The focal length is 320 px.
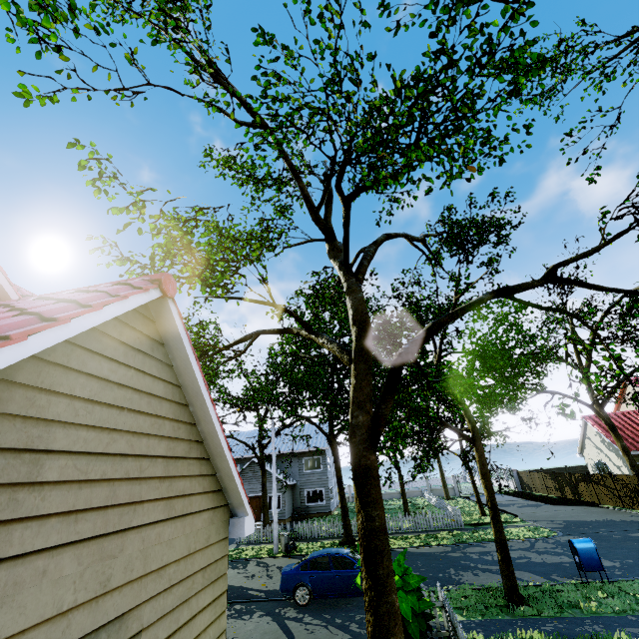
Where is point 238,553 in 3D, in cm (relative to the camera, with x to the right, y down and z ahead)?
(-518, 1490, 2033)

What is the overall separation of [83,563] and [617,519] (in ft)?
92.9

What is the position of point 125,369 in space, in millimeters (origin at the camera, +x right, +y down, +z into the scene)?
(-2347, 609, 3861)

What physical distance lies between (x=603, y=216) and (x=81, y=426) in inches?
348

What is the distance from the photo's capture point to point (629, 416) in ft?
96.8

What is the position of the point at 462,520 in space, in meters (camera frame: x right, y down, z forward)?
(10.36, 14.54, 23.09)

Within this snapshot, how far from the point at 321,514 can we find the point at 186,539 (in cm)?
3158

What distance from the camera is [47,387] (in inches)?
113

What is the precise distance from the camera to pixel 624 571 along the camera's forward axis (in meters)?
11.6

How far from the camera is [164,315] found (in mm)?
4516

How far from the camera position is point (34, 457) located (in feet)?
8.82

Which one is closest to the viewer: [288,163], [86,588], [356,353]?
[86,588]

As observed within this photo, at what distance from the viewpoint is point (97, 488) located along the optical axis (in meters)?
3.23

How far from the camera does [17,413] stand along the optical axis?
260 centimetres

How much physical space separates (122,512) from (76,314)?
223 centimetres

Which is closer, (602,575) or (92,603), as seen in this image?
(92,603)

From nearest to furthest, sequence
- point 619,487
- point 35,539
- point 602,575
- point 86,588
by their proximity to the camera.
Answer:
point 35,539, point 86,588, point 602,575, point 619,487

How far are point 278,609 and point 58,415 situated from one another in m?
12.4

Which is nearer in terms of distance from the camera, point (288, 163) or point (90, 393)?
point (90, 393)

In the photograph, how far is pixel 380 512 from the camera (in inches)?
178

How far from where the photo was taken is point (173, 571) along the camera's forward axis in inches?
162

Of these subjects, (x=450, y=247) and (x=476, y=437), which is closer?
(x=476, y=437)

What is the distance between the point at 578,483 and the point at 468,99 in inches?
1375
